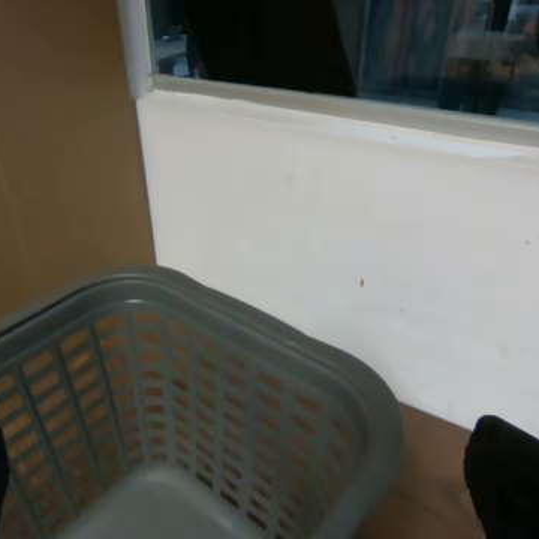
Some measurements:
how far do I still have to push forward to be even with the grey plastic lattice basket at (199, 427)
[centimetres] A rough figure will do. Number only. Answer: 29
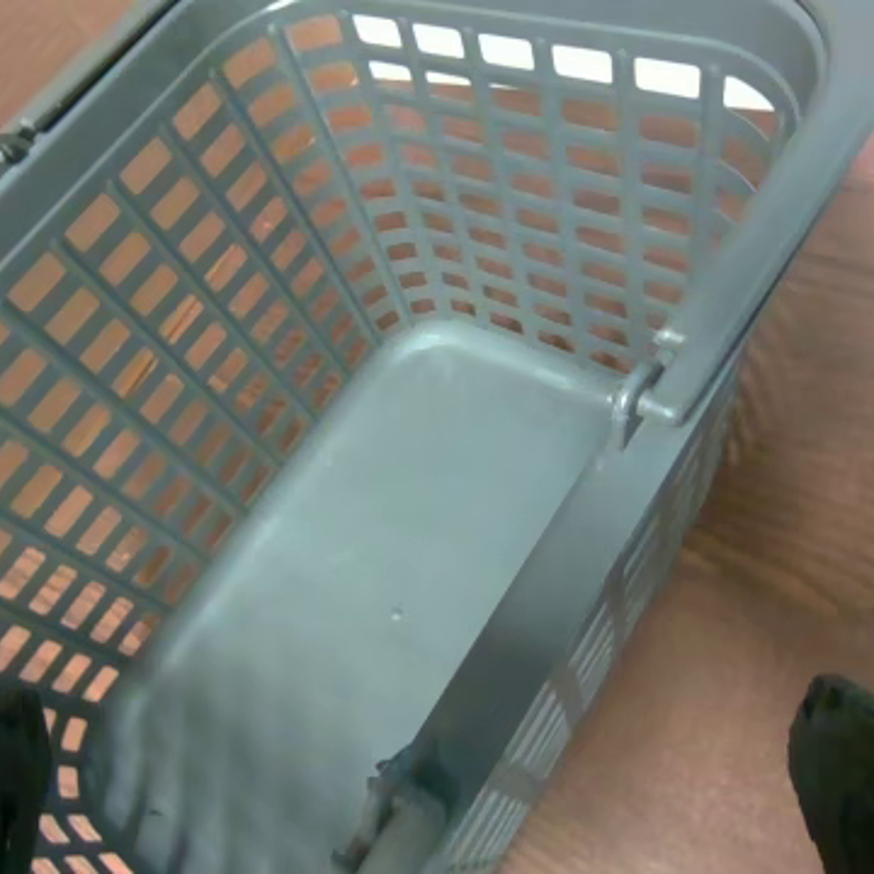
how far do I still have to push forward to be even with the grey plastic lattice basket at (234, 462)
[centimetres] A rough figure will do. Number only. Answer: 33
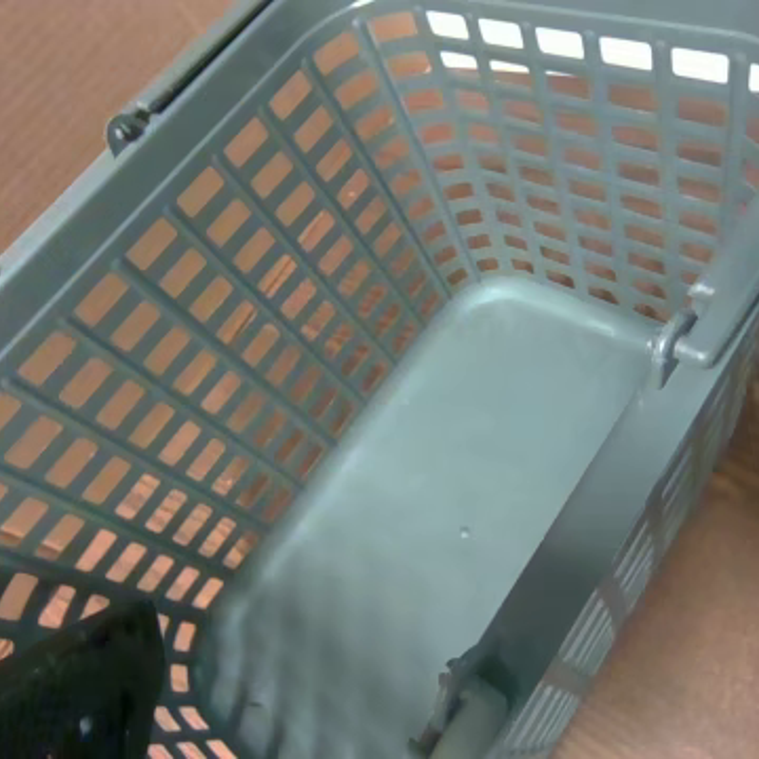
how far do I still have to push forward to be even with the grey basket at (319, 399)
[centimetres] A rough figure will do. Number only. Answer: 35
